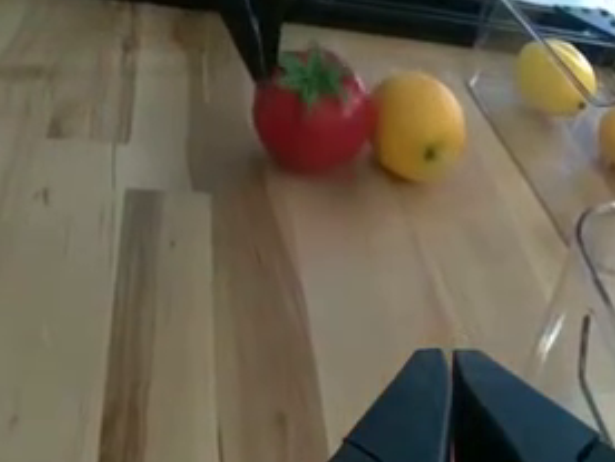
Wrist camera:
Prompt: Sweeping across the picture rightward, which of the round yellow-orange lemon-shaped fruit at pixel (420, 132) or the tomato at pixel (313, 110) gets touched last?
A) the tomato
B) the round yellow-orange lemon-shaped fruit
Response: B) the round yellow-orange lemon-shaped fruit

Prompt: To place a cup beside the tomato at pixel (313, 110) on the side away from the round yellow-orange lemon-shaped fruit at pixel (420, 132), should it go right or left of the tomato at pixel (313, 110) in the image?
A) right
B) left
Response: B) left

